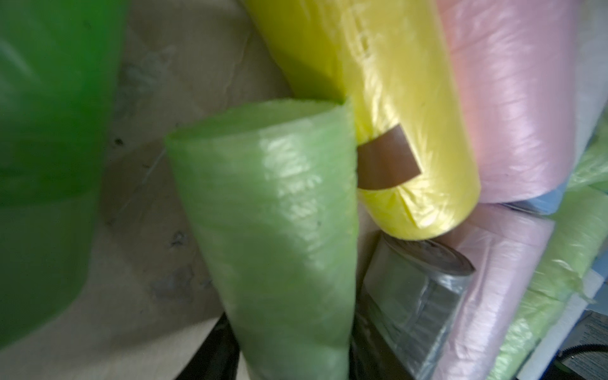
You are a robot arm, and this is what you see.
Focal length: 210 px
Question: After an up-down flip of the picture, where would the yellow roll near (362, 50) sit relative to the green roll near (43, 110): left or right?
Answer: right

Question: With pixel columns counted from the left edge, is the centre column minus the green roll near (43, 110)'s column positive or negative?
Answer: positive

